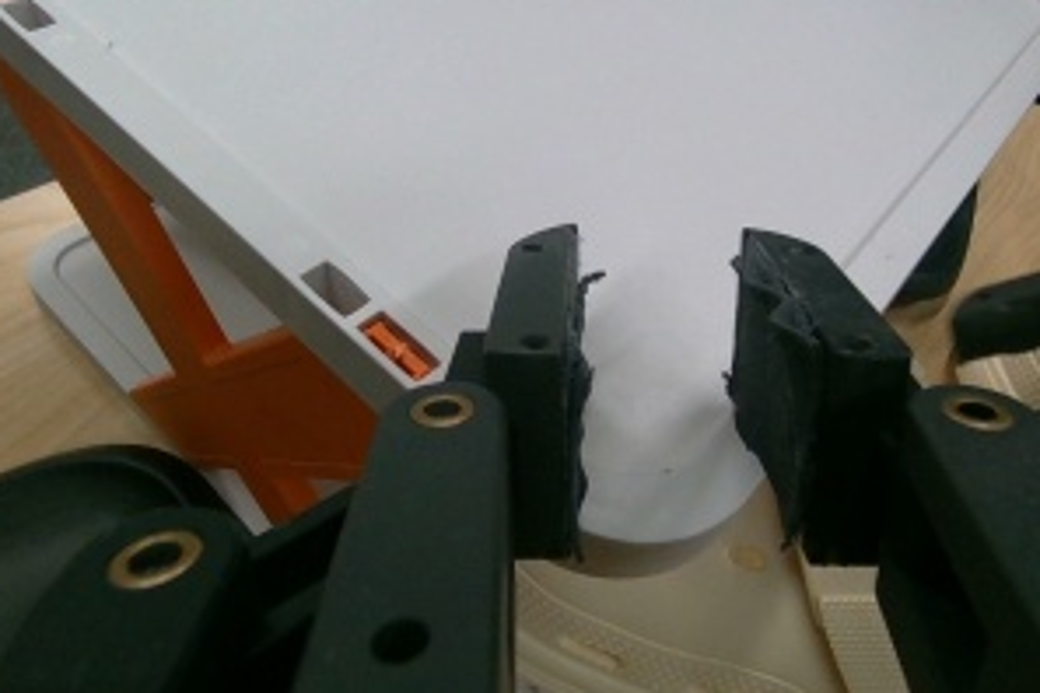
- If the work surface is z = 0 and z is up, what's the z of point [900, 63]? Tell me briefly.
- Relative to the work surface, the height of point [900, 63] is 0.171 meters.
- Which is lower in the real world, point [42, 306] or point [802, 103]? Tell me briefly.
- The one that's lower is point [42, 306].
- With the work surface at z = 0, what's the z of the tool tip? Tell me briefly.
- The fingertips are 0.173 meters off the work surface.
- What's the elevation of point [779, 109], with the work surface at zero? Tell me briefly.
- Relative to the work surface, the height of point [779, 109] is 0.170 meters.
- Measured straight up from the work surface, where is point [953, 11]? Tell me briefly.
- Measured up from the work surface, point [953, 11] is at 0.171 meters.
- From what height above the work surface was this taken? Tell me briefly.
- The lens's height over the work surface is 0.260 meters.
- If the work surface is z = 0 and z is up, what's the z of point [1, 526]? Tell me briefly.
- Measured up from the work surface, point [1, 526] is at 0.030 meters.
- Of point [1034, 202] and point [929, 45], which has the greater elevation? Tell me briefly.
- Of point [1034, 202] and point [929, 45], point [929, 45] is higher.
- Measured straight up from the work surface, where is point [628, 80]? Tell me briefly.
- Relative to the work surface, the height of point [628, 80] is 0.169 meters.
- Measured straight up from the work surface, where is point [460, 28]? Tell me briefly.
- Measured up from the work surface, point [460, 28] is at 0.169 meters.
